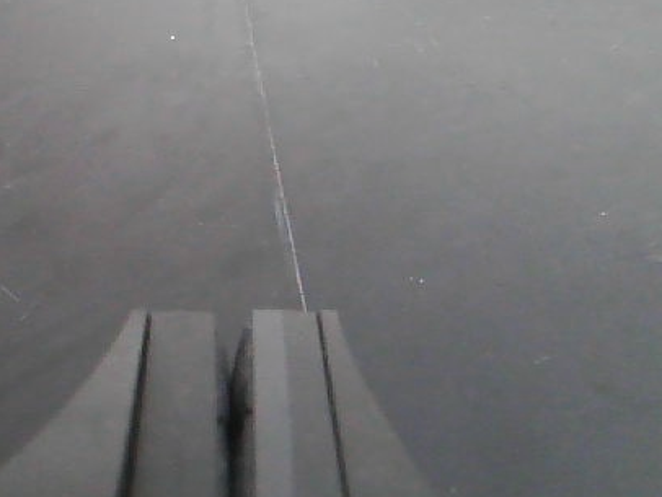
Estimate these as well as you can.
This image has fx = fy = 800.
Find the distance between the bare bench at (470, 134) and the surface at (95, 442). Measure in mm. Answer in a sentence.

Between the bare bench at (470, 134) and the surface at (95, 442), the distance is 343 mm.

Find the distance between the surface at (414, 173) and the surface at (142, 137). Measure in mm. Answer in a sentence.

Between the surface at (414, 173) and the surface at (142, 137), the distance is 138 mm.

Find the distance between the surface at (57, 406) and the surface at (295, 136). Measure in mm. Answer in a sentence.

Between the surface at (57, 406) and the surface at (295, 136), the distance is 186 mm.

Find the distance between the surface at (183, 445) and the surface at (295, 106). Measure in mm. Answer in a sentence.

Between the surface at (183, 445) and the surface at (295, 106), the distance is 351 mm.

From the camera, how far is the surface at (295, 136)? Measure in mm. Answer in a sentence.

The camera sees the surface at (295, 136) at a depth of 403 mm.

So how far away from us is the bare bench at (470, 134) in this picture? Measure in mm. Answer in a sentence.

The depth of the bare bench at (470, 134) is 404 mm.

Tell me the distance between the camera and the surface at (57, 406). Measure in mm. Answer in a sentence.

The photo places the surface at (57, 406) at a depth of 275 mm.

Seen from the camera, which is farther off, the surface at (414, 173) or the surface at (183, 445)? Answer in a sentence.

Of the surface at (414, 173) and the surface at (183, 445), the one farther from the camera is the surface at (414, 173).

